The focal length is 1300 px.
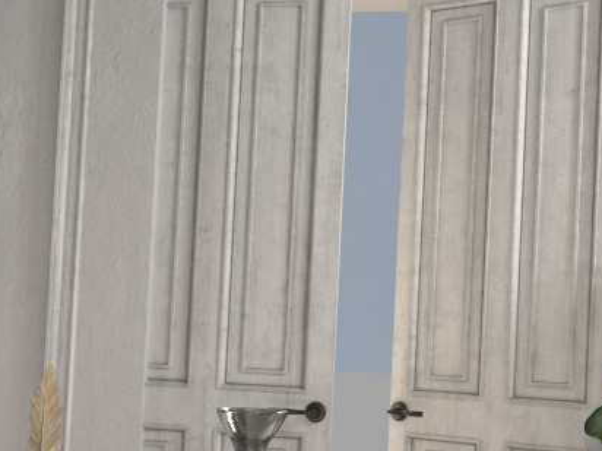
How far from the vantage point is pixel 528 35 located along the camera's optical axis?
508cm

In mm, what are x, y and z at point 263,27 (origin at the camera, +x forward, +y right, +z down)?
(5291, -143, -793)

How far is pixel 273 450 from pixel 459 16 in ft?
6.27

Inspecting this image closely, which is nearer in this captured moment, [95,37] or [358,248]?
[95,37]

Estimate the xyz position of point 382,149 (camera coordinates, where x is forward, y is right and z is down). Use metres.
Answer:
(46.80, 2.93, -2.73)

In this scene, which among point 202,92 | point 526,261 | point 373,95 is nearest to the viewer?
point 526,261

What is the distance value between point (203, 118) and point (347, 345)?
42.4m

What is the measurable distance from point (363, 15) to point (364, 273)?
9.23 metres

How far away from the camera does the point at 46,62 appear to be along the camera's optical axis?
219 inches

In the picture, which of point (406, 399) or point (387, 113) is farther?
point (387, 113)

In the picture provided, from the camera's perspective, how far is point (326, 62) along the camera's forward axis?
16.9 ft

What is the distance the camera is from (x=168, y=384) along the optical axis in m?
5.25

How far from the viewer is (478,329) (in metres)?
5.11

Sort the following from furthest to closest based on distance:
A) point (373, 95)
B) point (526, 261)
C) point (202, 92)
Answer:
point (373, 95) → point (202, 92) → point (526, 261)

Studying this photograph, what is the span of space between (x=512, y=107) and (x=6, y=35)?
2.14m

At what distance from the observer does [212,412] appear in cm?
518

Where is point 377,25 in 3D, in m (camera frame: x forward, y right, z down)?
(45.67, 2.71, -6.98)

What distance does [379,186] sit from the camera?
155ft

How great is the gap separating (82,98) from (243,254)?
94 cm

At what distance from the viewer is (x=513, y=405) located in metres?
4.94

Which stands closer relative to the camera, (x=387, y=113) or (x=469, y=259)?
(x=469, y=259)

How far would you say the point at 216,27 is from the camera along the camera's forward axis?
5.33 metres

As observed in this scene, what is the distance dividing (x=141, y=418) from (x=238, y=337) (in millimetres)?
512
